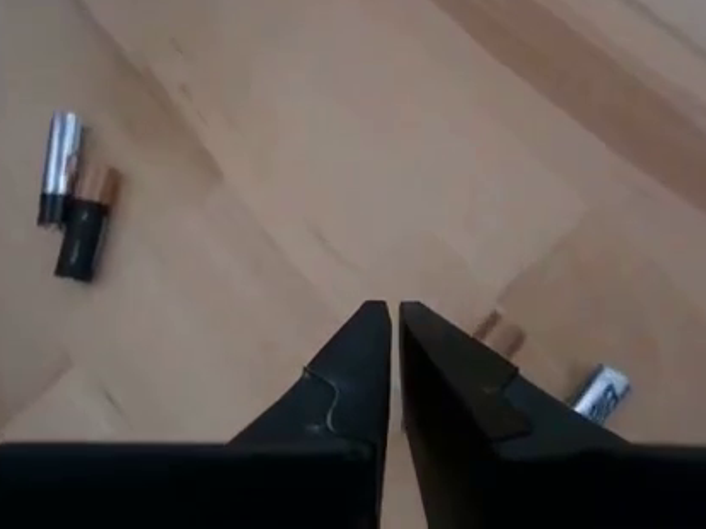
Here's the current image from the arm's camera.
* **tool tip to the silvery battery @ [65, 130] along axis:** 13.8 cm.
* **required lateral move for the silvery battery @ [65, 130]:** Left.
